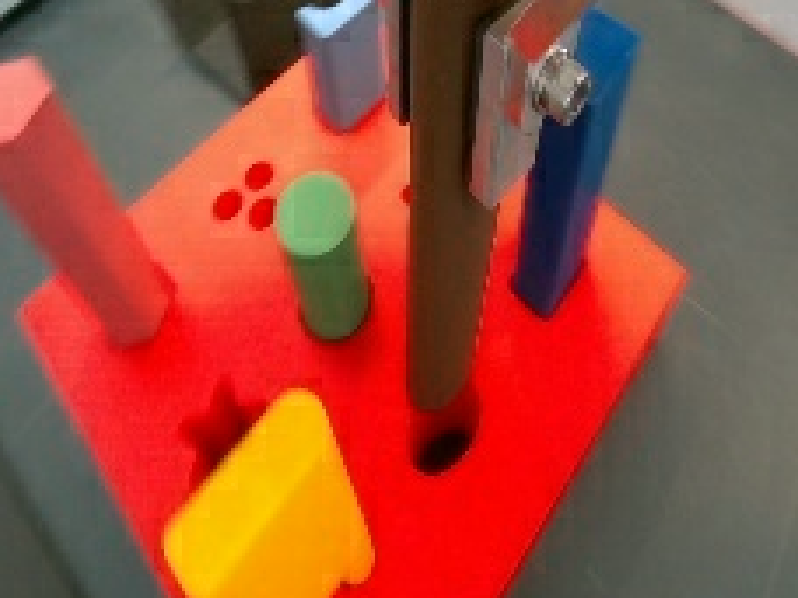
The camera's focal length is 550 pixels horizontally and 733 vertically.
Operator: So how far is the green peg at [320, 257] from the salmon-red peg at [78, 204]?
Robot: about 9 centimeters
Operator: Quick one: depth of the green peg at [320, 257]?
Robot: about 21 centimeters
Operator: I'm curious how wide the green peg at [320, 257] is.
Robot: about 3 centimeters
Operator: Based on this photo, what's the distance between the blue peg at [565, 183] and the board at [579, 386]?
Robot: about 8 centimeters
